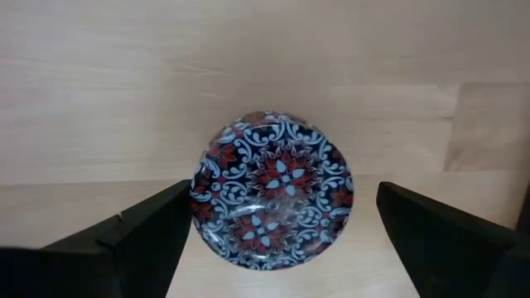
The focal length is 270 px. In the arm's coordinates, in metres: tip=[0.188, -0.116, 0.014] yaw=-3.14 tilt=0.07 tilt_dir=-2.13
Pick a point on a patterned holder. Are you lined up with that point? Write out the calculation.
Patterned holder: at (272, 189)
Where the gripper would land: (289, 194)
Error right in the image ≈ -0.008 m
Error up in the image ≈ 0.008 m
Image right, in the arm's axes = (cos(yaw), sin(yaw)) = (cos(-3.14), sin(-3.14)) = (-1.000, -0.002)
Image up, in the arm's axes = (-sin(yaw), cos(yaw)) = (0.002, -1.000)
Move = error right × image right + error up × image up = -0.008 × (-1.000, -0.002) + 0.008 × (0.002, -1.000) = (0.008, -0.008) m
Goal = tip + move = (0.188, -0.116) + (0.008, -0.008) = (0.196, -0.124) m
Length of the move = √(0.008² + (-0.008)²) = 0.011 m
Lined up (within 0.02 m)? 0.011 < 0.02, so yes
